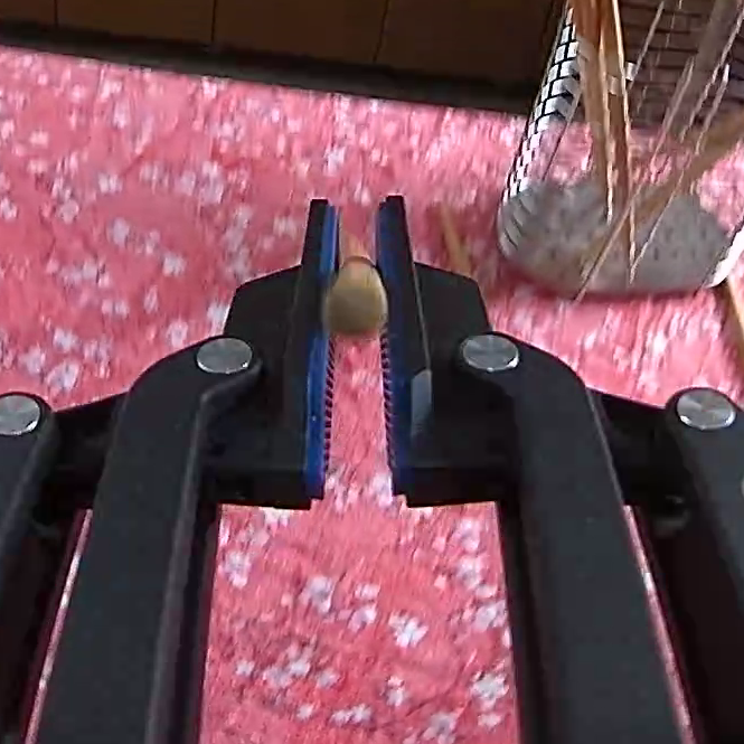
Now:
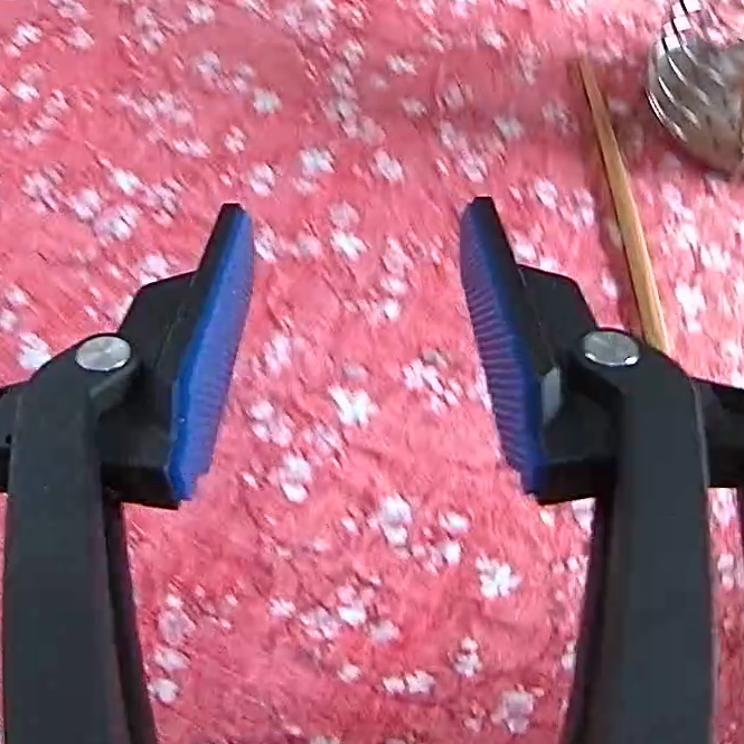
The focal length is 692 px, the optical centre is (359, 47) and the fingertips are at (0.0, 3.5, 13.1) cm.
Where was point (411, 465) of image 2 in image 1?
[327, 551]
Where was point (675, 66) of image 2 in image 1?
[522, 206]
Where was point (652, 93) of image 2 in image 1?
[502, 232]
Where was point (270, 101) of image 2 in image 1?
[176, 263]
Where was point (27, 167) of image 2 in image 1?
out of view
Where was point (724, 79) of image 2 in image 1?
[567, 213]
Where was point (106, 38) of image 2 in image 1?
[29, 208]
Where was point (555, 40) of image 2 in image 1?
[416, 192]
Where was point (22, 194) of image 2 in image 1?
out of view
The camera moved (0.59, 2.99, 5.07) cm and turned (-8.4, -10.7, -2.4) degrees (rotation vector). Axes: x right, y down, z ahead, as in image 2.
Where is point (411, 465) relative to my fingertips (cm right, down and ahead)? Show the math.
Same point in image 1: (327, 551)
Lens distortion: too large to triangulate
Depth ≈ 16.1 cm
Right of the camera ≈ 1.4 cm
Down from the camera ≈ 11.2 cm
Offset = (right, down, depth) - fingertips = (1.4, 11.2, 16.1) - (0.0, 3.5, 13.1) = (1.4, 7.7, 3.0) cm
If I closed now, would that point be between the fingertips? no
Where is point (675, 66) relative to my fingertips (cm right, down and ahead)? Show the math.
Same point in image 1: (522, 206)
Lens distortion: too large to triangulate
Depth ≈ 28.8 cm
Right of the camera ≈ 14.2 cm
Down from the camera ≈ 0.9 cm
Offset = (right, down, depth) - fingertips = (14.2, 0.9, 28.8) - (0.0, 3.5, 13.1) = (14.2, -2.6, 15.7) cm
If I closed now, would that point be between the fingertips? no
